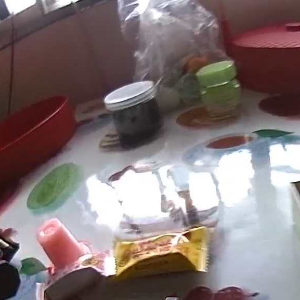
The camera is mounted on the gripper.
**what depth is the pink-white packet at <70, 281> at**
22.7 cm, roughly.

**I want to know how far the surface at <178, 202> is from the camera.**
About 28.7 cm from the camera.

**Would you say the pink jelly cup at <59, 243> or the yellow packet at <160, 255> is farther from the camera?**
That would be the pink jelly cup.

**How far away does the surface at <255, 116> sit from the point where this was shot?**
Depth: 38.9 cm.

**From where this photo was taken, how far away is the surface at <71, 257>?**
I'd say 25.0 cm.

**Give me the depth of the surface at <286, 259>.**
About 19.2 cm.

